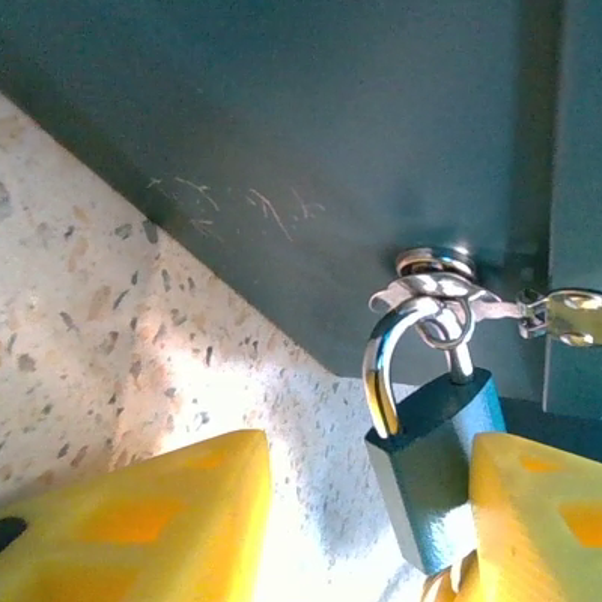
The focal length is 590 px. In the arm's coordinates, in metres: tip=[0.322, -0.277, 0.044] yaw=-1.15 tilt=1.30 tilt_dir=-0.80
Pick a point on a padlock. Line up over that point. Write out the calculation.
Padlock: at (422, 438)
Going straight down, the gripper lands at: (367, 461)
Gap right in the picture ≈ 0.002 m
Gap up in the picture ≈ 0.004 m
Picture right, in the arm's axes = (cos(yaw), sin(yaw)) = (cos(-1.15), sin(-1.15)) = (0.408, -0.913)
Picture up, in the arm's axes = (-sin(yaw), cos(yaw)) = (0.913, 0.408)
Move = gap right · picture right + gap up · picture up = 0.002 · (0.408, -0.913) + 0.004 · (0.913, 0.408) = (0.004, 0.000) m
Goal = tip + move = (0.322, -0.277) + (0.004, 0.000) = (0.326, -0.277) m
Length of the move = √(0.004² + 0.000²) = 0.004 m
Lined up before the move (within 0.02 m)? 0.004 < 0.02, so yes
